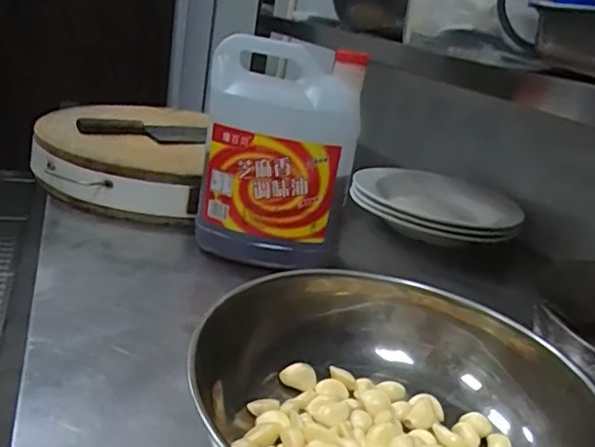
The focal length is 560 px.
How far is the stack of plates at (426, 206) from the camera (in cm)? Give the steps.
Endpoints: (350, 184), (519, 230)
Actual size ≈ 31.3 cm
Size in the image = √((519 - 350)² + (230 - 184)²) = 175 px
Depth = focal length · actual size / size in the image = 560 · 31.3 / 175 = 100.2 cm
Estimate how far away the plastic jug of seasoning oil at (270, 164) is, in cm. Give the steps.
Endpoints: (291, 42), (265, 267)
Actual size ≈ 30.0 cm
Size in the image = √((291 - 265)² + (267 - 42)²) = 226 px
Depth = focal length · actual size / size in the image = 560 · 30.0 / 226 = 74.3 cm
